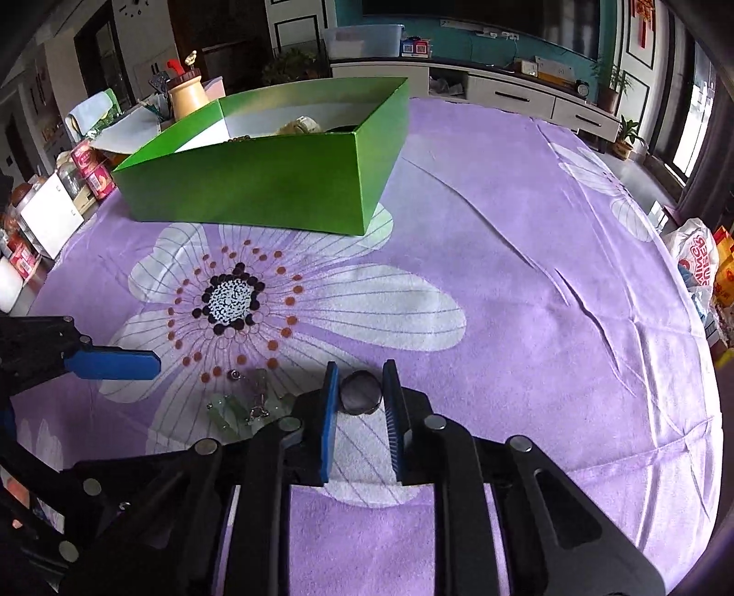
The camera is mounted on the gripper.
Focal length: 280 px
Input: Work out how far the tan jar at (188, 93) is from the camera's viewpoint.
Output: approx. 12 inches
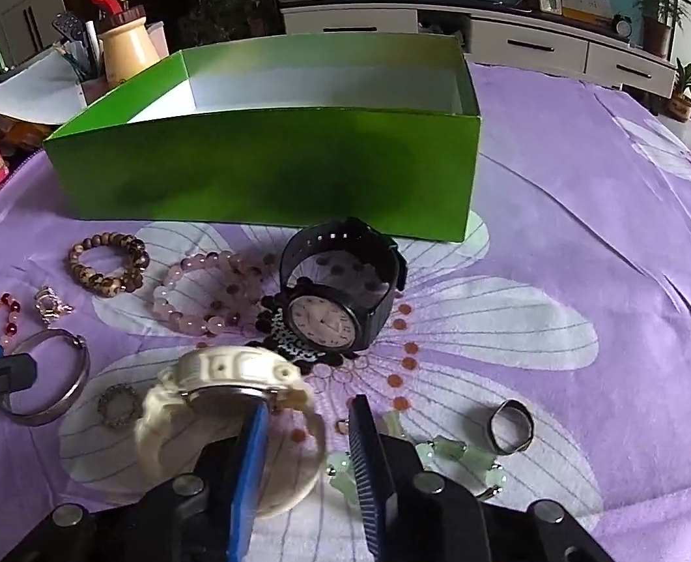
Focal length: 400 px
Input: Work out how far pixel (120, 488) is from the camera's viewpoint.
Output: approx. 5 inches
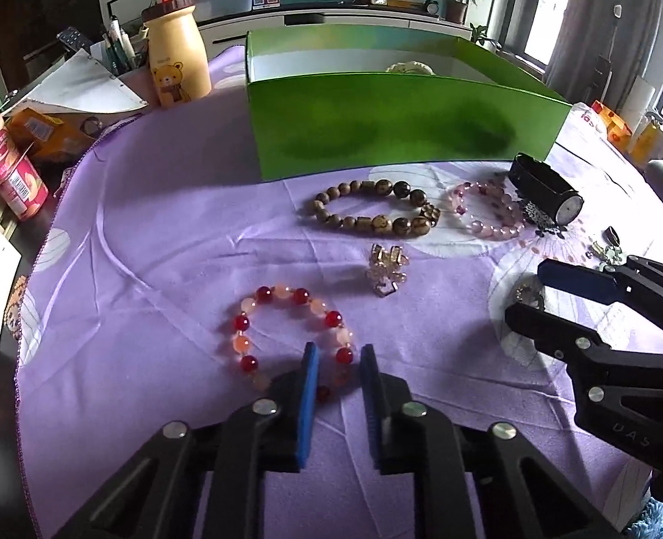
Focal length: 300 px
Input: Work out how far the yellow jar at (177, 59) is from the camera's viewpoint.
Output: approx. 9 inches
